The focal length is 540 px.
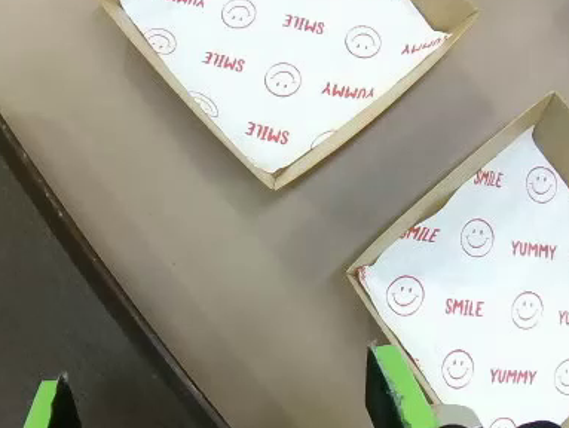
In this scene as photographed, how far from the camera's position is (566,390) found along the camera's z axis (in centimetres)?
23.6

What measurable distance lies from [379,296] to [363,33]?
0.13 m

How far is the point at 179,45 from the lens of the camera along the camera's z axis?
9.99 inches

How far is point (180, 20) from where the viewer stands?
255 mm

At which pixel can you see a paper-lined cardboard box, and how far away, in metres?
(523,281), 0.243 metres

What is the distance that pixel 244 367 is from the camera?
0.24m

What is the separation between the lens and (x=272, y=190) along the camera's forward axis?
247 mm

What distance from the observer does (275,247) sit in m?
0.24

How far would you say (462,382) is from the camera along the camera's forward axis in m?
0.24

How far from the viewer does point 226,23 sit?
25.6 centimetres

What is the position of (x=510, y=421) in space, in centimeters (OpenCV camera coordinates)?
(11.2, 10.0, 23.3)

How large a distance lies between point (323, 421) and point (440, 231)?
0.336 feet

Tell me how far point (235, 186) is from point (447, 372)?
13.2 cm

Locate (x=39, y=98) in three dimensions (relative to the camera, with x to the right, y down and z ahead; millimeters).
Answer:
(-126, -60, 253)

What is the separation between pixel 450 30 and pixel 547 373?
17.6 cm
